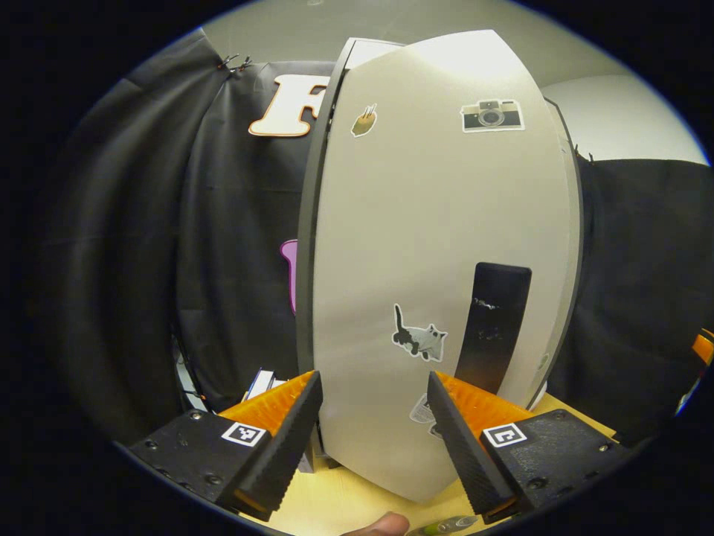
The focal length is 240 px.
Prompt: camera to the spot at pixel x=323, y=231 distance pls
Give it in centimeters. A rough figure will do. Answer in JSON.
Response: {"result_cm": 26}

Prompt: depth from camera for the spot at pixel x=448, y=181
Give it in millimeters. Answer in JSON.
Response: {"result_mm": 158}

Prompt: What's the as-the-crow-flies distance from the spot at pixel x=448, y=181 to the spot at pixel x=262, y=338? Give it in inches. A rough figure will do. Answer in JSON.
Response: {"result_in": 27}

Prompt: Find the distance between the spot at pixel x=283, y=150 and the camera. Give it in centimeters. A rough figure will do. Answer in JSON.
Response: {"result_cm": 58}

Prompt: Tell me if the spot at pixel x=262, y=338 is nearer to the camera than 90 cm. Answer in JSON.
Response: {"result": true}

